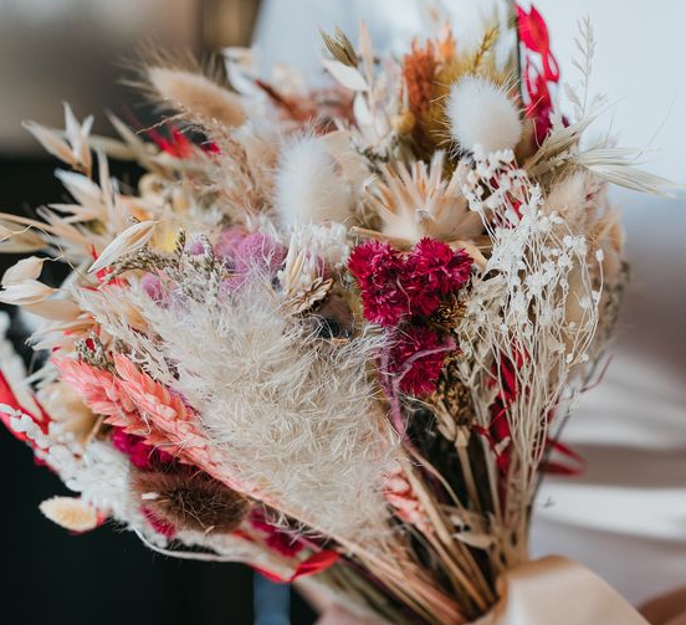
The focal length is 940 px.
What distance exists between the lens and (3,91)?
4.54 ft

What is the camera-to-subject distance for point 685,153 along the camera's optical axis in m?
0.60

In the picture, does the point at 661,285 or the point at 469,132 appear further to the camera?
the point at 661,285

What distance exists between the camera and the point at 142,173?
1404 mm

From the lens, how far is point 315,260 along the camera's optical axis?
38 cm

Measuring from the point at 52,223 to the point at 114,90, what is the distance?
3.47 ft

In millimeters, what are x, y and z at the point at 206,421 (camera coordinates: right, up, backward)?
(-56, -45, -389)

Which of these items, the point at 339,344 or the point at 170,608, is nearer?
the point at 339,344

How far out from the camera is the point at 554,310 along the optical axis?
385mm

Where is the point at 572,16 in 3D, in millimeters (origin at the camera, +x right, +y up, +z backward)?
(161, 207, -657)

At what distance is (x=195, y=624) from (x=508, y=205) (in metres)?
1.28

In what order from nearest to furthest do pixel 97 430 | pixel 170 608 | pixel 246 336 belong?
pixel 246 336 < pixel 97 430 < pixel 170 608

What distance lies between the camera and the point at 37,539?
1338mm

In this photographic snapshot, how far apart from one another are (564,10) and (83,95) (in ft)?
3.15

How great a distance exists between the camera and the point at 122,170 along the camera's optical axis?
1.39 metres

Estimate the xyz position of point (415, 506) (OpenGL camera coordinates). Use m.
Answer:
(0.04, -0.09, -0.45)

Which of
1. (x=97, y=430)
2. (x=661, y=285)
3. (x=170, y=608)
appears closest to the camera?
(x=97, y=430)

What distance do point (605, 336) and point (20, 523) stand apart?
1071mm

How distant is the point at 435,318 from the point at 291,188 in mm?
84

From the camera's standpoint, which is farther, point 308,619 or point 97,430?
point 308,619

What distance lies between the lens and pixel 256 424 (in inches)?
14.9

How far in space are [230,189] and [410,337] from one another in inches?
4.4

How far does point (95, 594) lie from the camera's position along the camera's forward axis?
140 centimetres
